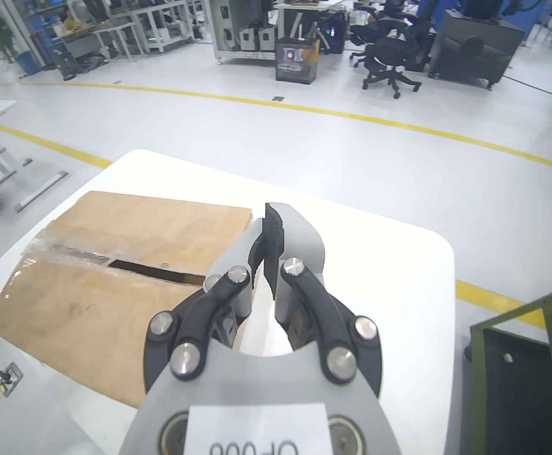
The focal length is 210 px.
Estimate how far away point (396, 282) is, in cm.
38.0
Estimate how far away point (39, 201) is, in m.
1.50
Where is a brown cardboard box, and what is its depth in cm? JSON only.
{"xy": [81, 315], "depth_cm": 22.6}
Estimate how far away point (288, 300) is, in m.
0.08
